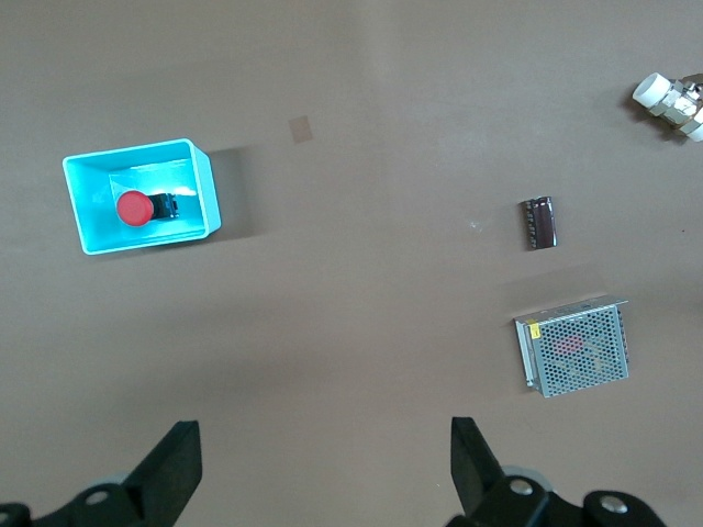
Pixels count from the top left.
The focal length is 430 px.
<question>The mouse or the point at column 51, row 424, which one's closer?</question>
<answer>not in view</answer>
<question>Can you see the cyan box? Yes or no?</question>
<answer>yes</answer>
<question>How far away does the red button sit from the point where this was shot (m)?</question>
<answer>0.455 m</answer>
